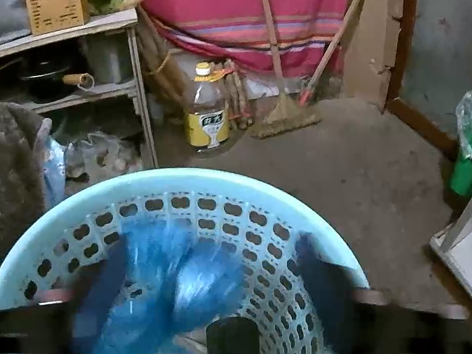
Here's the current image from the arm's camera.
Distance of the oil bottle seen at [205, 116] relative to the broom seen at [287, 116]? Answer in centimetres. About 41.2 centimetres, straight-line.
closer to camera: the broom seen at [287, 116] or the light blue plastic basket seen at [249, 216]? The light blue plastic basket is closest.
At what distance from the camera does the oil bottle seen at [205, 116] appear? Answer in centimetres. About 103.0 centimetres.
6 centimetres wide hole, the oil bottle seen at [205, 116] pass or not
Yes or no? No
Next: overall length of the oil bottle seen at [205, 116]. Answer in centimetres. I make the oil bottle seen at [205, 116] about 30.8 centimetres.
